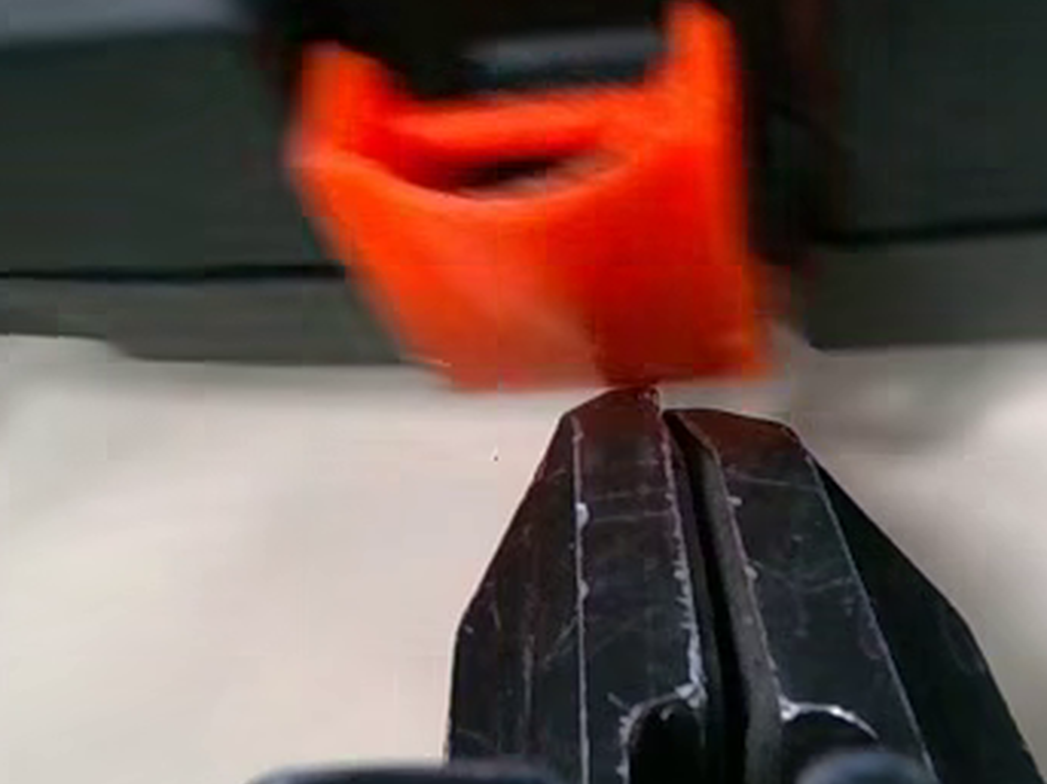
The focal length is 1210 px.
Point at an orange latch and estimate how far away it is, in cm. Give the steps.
Location: (538, 236)
Edges: (325, 231), (744, 185)
Size in pixels = √((744 - 325)² + (231 - 185)²) = 422 px
Real size ≈ 2.9 cm
Distance from the camera = focal length · real size / size in pixels = 1210 · 2.9 / 422 = 8.3 cm
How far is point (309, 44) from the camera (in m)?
0.080
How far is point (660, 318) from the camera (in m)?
0.096
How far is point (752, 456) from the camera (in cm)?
9.8
